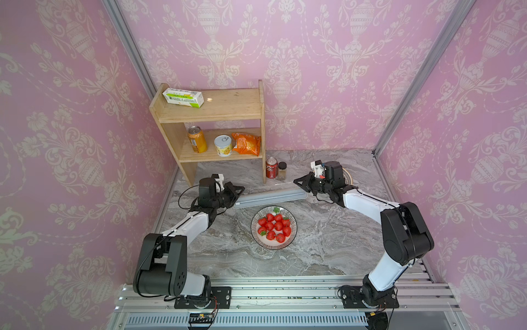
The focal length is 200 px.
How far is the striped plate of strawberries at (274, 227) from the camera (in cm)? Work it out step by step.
Real span ~ 20.6 cm
Edge pixels: (251, 227), (297, 227)
Span in pixels = 297 - 251 = 46 px
Distance = focal length * real span / span in pixels = 200 * 20.6 / 46 = 89.6 cm
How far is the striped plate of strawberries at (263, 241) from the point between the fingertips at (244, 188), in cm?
24.2
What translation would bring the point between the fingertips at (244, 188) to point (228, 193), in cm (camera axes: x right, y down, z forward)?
-4.9, 1.3, -9.2
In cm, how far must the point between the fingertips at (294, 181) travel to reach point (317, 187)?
13.1
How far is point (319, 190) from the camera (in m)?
0.811
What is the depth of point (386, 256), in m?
0.557
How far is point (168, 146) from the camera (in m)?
0.836
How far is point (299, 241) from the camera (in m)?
0.891
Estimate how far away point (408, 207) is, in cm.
50.6
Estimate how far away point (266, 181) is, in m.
1.090
